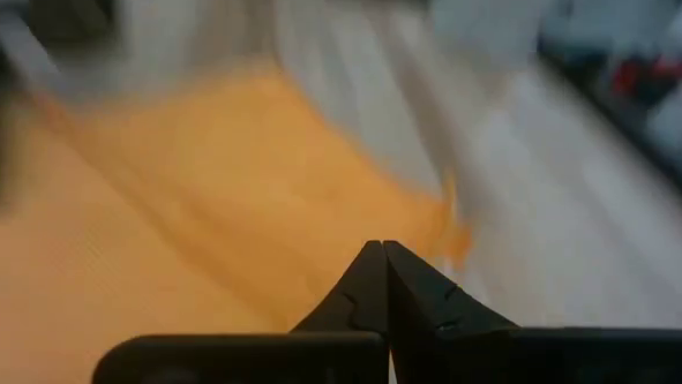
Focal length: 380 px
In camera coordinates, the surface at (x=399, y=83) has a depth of 32.0 cm.
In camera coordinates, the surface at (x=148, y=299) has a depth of 14.5 cm.
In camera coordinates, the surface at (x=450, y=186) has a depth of 24.1 cm.
